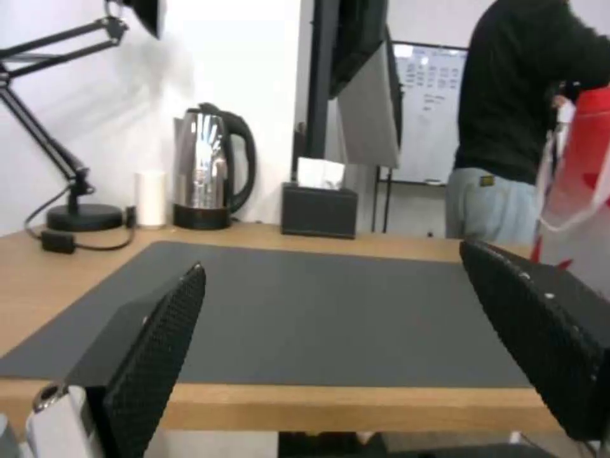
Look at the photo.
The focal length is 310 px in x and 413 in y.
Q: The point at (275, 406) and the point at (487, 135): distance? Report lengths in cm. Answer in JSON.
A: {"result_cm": 130.0}
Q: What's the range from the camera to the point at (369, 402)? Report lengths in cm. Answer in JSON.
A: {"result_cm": 26.5}
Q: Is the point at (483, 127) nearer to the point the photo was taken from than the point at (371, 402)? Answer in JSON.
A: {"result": false}
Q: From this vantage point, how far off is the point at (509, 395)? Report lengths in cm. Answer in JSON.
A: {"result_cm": 28.6}
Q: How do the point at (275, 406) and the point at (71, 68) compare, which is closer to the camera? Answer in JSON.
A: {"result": "point at (275, 406)"}
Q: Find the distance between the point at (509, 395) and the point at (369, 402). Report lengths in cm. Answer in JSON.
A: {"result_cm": 13.7}
